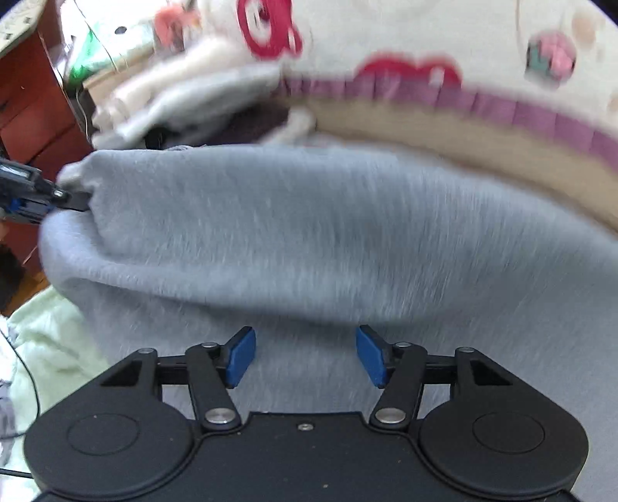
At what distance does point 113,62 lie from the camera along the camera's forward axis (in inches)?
21.96

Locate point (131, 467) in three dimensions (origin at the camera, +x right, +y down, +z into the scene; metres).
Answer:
(-0.031, 0.037, 0.036)

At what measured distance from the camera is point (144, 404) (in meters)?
0.055

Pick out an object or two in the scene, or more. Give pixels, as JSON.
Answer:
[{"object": "grey garment", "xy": [293, 238]}]

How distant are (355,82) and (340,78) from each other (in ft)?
0.111

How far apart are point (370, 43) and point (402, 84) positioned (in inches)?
3.37

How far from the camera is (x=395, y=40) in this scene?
0.313 metres

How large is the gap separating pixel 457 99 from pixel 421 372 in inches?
16.28

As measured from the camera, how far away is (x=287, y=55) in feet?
1.527

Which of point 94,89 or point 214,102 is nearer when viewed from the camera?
point 214,102

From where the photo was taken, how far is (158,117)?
332 mm

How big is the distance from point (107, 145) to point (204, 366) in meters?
0.457

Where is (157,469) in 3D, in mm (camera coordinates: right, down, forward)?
(-26, 36, 37)

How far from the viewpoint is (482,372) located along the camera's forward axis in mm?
73

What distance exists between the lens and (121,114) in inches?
12.04

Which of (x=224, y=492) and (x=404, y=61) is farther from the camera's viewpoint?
(x=404, y=61)

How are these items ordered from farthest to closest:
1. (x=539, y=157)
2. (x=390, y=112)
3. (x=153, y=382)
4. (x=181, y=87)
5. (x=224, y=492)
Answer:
1. (x=390, y=112)
2. (x=181, y=87)
3. (x=539, y=157)
4. (x=153, y=382)
5. (x=224, y=492)

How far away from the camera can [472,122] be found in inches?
12.92
